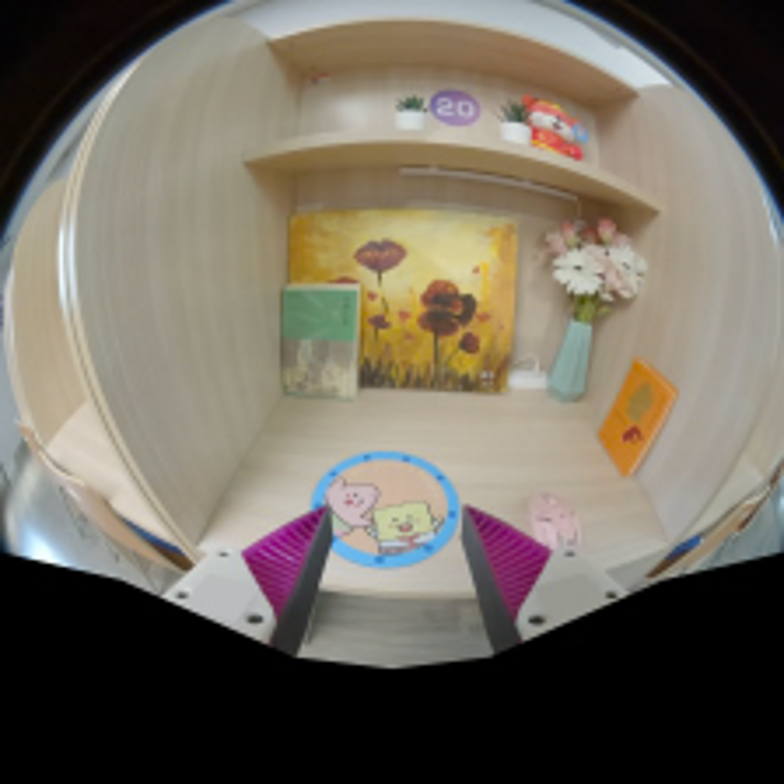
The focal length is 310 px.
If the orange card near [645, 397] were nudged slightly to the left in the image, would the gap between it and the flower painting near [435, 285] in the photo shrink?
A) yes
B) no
A)

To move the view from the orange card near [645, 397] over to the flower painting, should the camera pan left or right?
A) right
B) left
B)

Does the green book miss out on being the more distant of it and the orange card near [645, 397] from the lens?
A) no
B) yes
A)

